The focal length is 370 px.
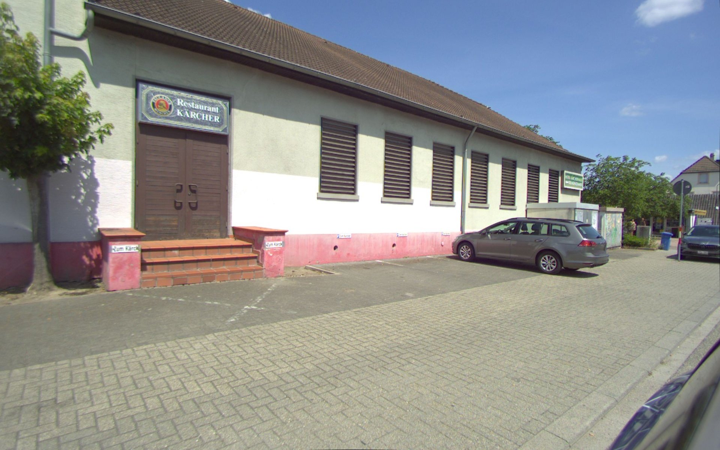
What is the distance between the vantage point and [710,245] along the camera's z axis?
14.9 m

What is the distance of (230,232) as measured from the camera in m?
8.75

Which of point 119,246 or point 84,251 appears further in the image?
point 84,251

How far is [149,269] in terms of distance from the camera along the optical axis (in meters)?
6.51

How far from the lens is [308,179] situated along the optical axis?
10.1 metres

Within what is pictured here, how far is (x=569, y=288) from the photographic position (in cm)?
792

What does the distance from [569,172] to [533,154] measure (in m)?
3.81

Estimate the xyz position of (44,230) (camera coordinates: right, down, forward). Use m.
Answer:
(-5.49, 0.17, 6.56)

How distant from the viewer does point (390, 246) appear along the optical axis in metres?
12.0

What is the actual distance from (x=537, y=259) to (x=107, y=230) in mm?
10165

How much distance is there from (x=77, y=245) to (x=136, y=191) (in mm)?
1398

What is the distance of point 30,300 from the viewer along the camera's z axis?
561cm

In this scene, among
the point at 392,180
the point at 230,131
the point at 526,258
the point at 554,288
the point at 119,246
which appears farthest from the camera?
the point at 392,180

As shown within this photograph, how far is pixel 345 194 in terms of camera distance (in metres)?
10.9

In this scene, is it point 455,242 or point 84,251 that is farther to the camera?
point 455,242

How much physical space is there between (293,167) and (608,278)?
849 cm

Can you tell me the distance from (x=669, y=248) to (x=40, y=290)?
25.9 metres

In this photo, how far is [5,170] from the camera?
17.1ft

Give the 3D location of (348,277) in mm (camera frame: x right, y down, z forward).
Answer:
(-149, 1210, 8189)

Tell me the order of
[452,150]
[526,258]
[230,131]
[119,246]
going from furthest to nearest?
1. [452,150]
2. [526,258]
3. [230,131]
4. [119,246]

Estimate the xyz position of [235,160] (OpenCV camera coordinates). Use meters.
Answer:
(-2.83, -1.36, 8.78)

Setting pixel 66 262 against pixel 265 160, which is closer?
pixel 66 262

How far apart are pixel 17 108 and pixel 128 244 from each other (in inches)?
89.3
